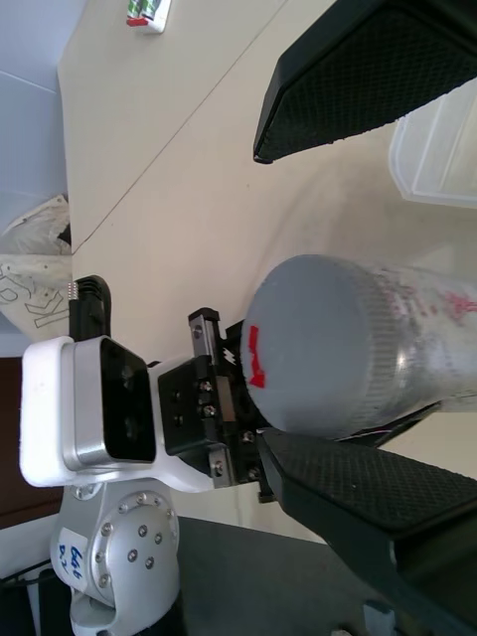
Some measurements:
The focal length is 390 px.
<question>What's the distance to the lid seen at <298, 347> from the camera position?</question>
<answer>Roughly 3.8 inches</answer>
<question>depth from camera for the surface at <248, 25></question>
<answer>Roughly 13.1 inches</answer>
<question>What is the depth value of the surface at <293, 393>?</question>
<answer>Roughly 3.8 inches</answer>
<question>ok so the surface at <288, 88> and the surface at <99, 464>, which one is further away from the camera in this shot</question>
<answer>The surface at <99, 464></answer>
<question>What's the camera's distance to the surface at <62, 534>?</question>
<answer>Roughly 7.9 inches</answer>
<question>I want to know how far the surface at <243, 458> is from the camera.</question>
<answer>Roughly 5.8 inches</answer>
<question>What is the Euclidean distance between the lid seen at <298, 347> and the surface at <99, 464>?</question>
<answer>Roughly 2.6 inches</answer>
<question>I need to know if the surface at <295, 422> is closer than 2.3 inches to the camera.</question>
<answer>No</answer>
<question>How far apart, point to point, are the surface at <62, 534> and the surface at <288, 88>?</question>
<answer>Roughly 8.8 inches</answer>
